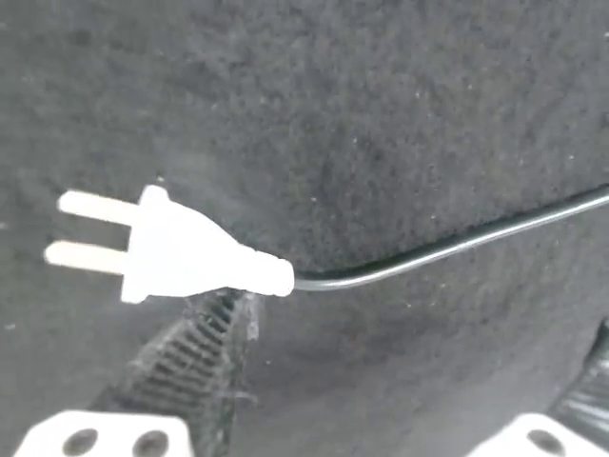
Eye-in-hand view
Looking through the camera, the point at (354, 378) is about 15.0 cm away.
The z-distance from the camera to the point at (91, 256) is 10.3 cm.
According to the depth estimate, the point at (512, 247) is 14.0 cm from the camera.
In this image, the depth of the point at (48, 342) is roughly 11.1 cm.
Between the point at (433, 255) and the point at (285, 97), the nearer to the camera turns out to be the point at (285, 97).
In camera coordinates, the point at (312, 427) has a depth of 15.6 cm.
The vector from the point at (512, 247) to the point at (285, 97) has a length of 9.1 cm.
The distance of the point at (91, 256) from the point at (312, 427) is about 10.0 cm.
